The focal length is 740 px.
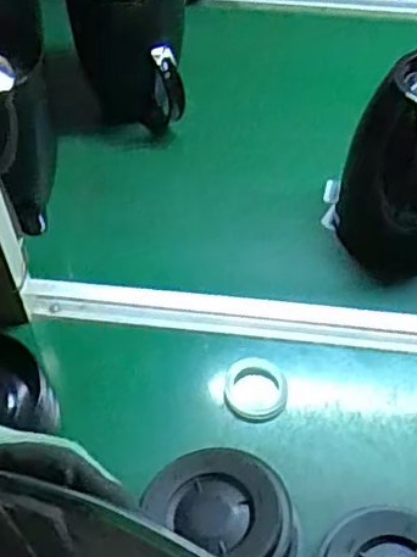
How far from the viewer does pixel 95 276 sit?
0.75 metres

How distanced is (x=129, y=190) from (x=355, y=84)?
0.29 metres

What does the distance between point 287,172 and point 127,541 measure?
0.60m

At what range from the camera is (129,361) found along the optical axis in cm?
68.3

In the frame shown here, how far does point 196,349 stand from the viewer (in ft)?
2.26

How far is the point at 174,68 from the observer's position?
814 mm

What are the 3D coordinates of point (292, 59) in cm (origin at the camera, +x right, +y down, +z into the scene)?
(10.3, -27.1, 93.1)

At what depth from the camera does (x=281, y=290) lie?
724 millimetres

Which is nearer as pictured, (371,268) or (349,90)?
(371,268)

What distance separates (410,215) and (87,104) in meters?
0.39

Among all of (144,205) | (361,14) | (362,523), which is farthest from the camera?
(361,14)

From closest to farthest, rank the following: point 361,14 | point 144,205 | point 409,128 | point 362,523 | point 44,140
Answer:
point 362,523
point 409,128
point 44,140
point 144,205
point 361,14

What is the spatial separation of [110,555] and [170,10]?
0.60 metres

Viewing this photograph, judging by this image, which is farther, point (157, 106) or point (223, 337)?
point (157, 106)

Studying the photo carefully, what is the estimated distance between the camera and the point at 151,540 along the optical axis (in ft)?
0.92

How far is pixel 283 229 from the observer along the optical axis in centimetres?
77.5

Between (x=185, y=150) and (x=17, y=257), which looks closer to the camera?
(x=17, y=257)

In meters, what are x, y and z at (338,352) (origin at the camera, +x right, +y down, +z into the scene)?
(0.119, 0.069, 0.685)

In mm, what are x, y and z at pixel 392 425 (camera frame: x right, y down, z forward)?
(159, 128, 646)

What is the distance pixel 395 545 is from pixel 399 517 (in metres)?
0.02

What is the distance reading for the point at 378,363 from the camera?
67.7 centimetres

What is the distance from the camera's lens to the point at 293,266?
0.74m

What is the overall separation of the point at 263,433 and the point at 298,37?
54.3cm
